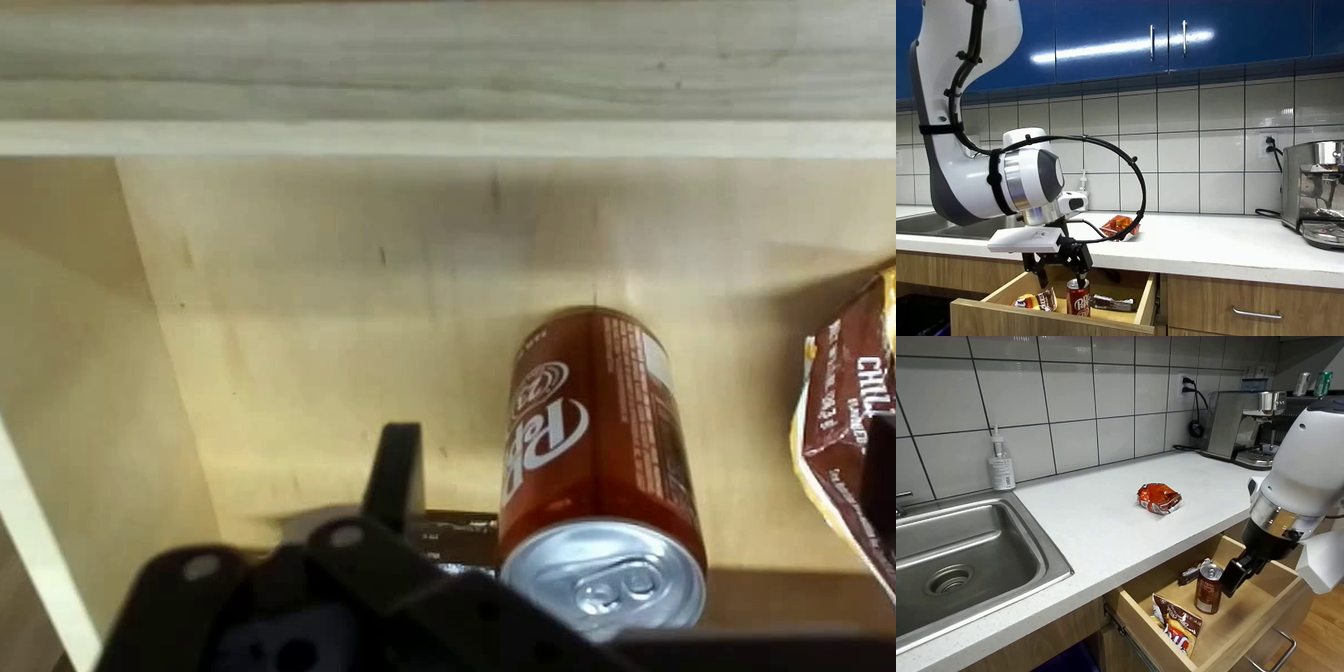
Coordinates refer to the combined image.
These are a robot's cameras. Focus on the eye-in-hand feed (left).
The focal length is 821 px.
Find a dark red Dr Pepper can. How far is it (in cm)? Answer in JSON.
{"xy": [594, 447], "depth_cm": 22.4}
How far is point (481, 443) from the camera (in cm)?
32.6
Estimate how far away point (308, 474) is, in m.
0.342
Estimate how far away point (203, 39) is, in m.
0.141
